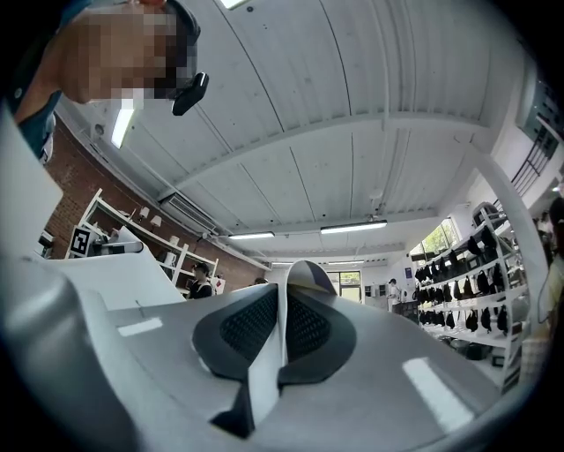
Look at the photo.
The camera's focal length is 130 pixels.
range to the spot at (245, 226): 137.8 inches.
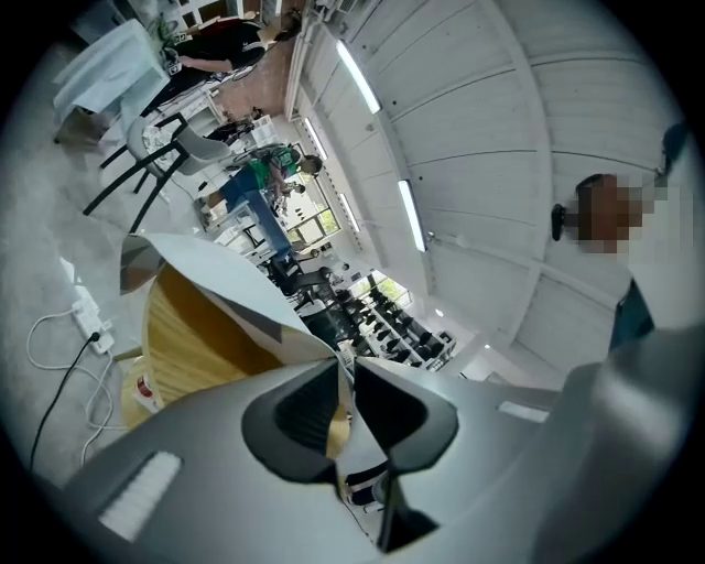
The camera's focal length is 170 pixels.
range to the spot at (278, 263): 88.5 inches.
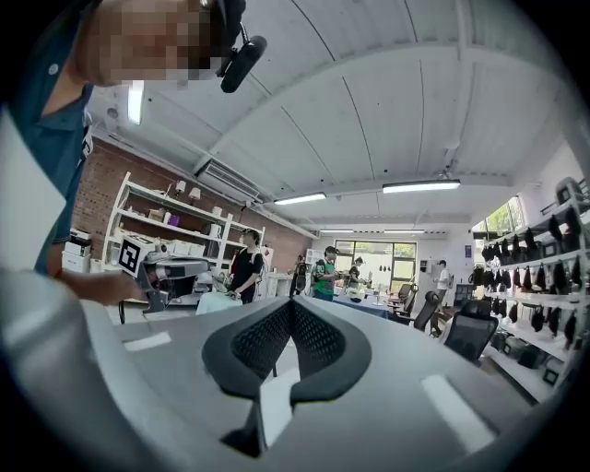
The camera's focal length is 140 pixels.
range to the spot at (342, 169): 87.9 inches.
